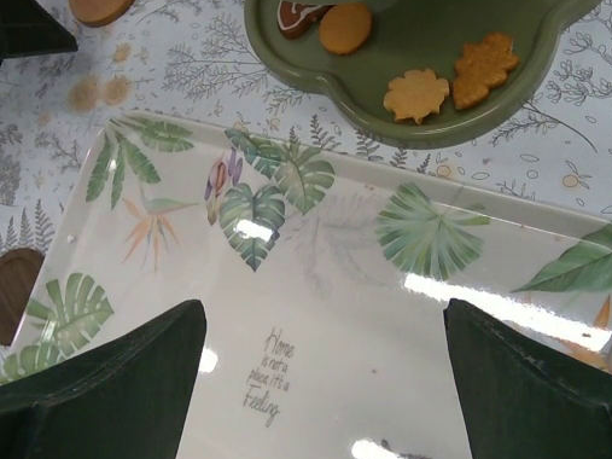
In the wrist camera image, does the dark brown round coaster at pixel (7, 285) need to be moved right or left to be at the leaf-print tray at pixel (324, 261)? Format: JSON
Answer:
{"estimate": "right"}
i'm wondering: would 0.09 meters forward take the fingertips past the dark brown round coaster at pixel (7, 285)? Format: JSON
Answer:
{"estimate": false}
Is a 0.08 meters forward movement of the gripper going to overshoot the leaf-print tray at pixel (324, 261) with the fingertips? Format: JSON
Answer:
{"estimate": false}
